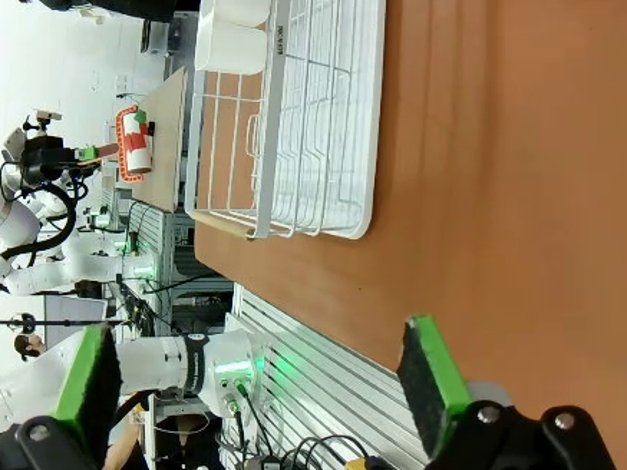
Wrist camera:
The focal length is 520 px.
- In this picture, how far from the camera is pixel (508, 272)?
- approx. 422 mm
- What distance separates pixel (174, 129) from pixel (396, 450)?
- approx. 1776 mm
- Say whether pixel (396, 450) sits closer to the lens than pixel (141, 70) does. Answer yes or no.
- yes
- please estimate depth for pixel (257, 318)
- approx. 1110 mm
- Which is closest to the camera between pixel (415, 2) and pixel (3, 55)?
- pixel (415, 2)
- What's the distance to pixel (174, 129) from the camera position?
- approx. 2124 mm
- Estimate the real-world distance between pixel (257, 318) and pixel (3, 55).
- approx. 3725 mm
